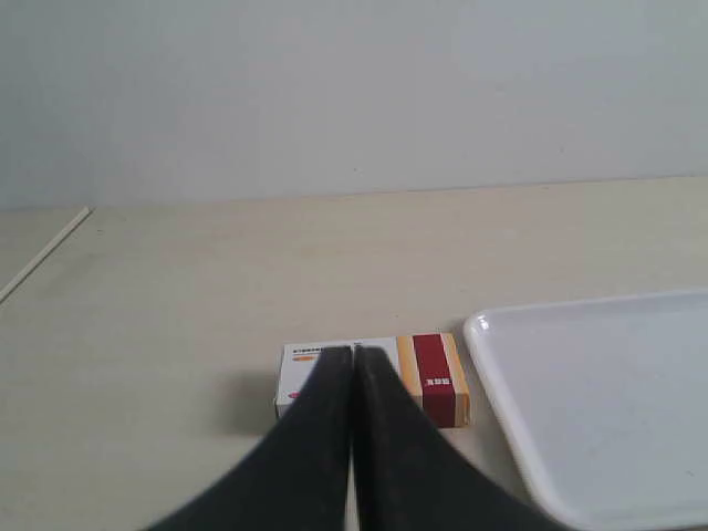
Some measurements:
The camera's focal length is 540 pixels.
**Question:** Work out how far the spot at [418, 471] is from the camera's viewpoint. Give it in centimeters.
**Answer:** 7.1

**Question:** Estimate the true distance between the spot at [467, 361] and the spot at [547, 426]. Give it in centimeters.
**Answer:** 7.5

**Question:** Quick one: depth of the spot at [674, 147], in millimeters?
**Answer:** 633

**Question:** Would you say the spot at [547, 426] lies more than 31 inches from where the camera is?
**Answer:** No

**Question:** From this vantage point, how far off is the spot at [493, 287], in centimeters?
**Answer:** 47.8

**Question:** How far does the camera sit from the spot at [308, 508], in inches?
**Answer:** 2.4

